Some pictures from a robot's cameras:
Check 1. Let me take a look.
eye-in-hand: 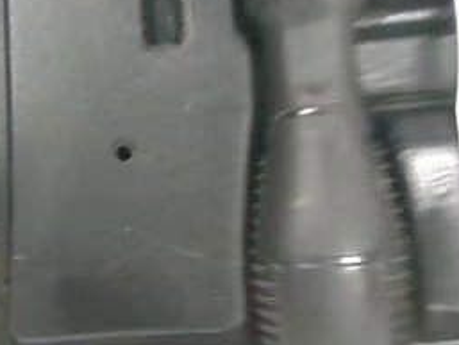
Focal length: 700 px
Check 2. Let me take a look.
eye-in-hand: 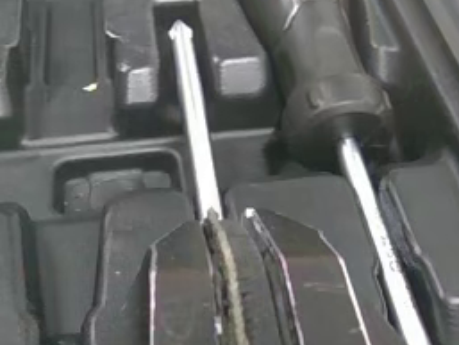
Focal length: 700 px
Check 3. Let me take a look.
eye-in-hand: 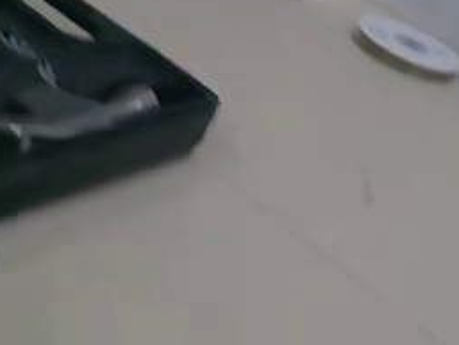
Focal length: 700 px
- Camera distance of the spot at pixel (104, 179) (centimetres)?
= 31.3
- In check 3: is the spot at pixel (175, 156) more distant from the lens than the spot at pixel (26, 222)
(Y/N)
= Y.
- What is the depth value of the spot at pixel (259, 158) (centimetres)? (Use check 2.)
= 14.5
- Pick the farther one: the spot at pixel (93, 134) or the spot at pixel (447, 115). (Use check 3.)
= spot at pixel (447, 115)
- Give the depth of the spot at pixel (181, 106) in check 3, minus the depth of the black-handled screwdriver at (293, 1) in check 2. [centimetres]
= 18.4
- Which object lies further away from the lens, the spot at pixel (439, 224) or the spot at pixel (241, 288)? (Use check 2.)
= spot at pixel (439, 224)
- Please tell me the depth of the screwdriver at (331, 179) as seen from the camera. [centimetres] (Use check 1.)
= 11.5
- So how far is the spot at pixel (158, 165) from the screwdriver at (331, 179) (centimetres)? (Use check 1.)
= 2.9
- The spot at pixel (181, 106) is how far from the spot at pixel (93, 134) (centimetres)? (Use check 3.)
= 5.4
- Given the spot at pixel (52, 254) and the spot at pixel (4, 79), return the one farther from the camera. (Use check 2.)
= spot at pixel (4, 79)
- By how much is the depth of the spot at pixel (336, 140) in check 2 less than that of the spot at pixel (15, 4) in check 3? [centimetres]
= 22.7
